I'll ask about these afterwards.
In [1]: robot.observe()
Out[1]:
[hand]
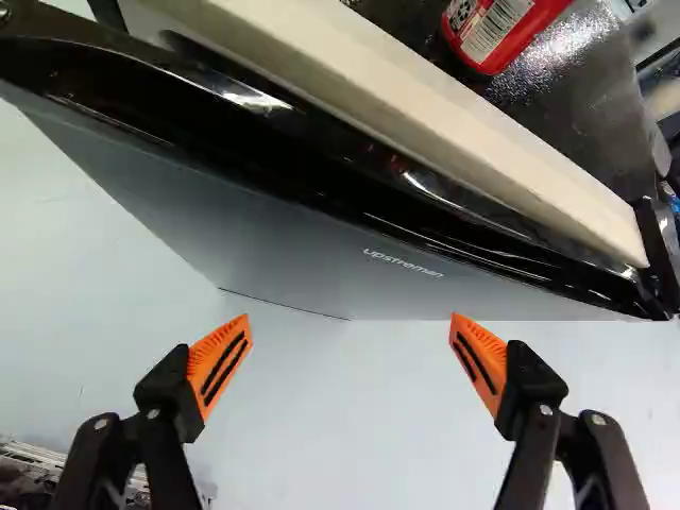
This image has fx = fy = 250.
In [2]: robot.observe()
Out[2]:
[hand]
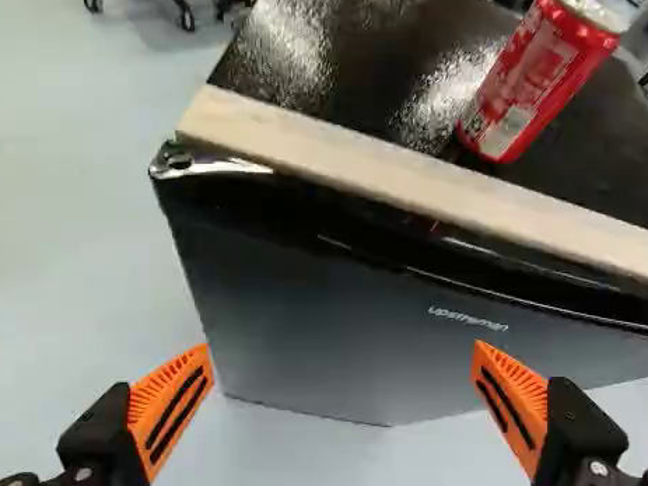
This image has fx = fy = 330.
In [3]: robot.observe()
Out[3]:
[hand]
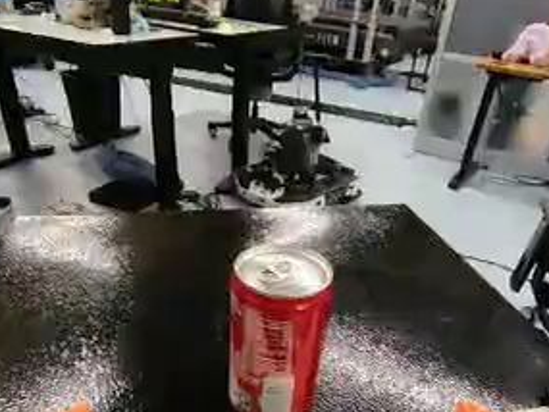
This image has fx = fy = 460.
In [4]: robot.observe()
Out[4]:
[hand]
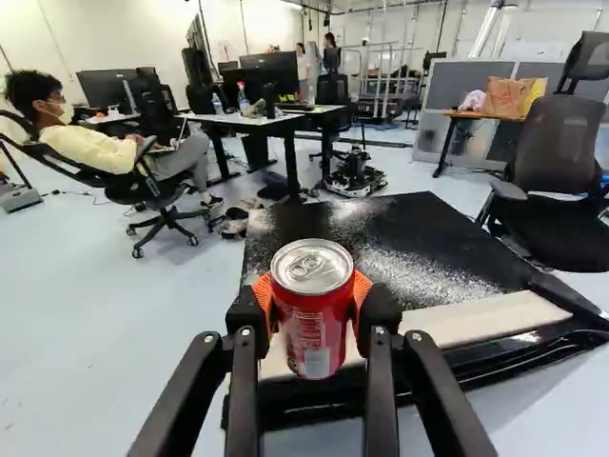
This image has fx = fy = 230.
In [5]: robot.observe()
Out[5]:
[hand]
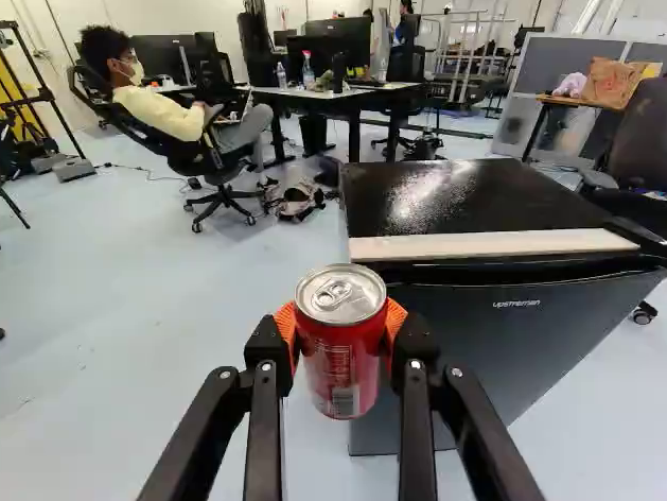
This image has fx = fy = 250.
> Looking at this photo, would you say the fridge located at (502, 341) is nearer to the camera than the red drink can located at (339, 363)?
No
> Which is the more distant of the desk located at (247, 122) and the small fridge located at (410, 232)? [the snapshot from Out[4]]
The desk
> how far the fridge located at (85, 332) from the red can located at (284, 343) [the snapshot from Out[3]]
Roughly 17.8 centimeters
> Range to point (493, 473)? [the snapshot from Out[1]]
Roughly 101.8 centimeters
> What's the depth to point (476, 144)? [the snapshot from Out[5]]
Roughly 346.3 centimeters
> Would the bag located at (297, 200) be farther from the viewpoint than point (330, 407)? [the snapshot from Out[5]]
Yes
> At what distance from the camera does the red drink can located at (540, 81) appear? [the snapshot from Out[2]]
Roughly 21.9 centimeters
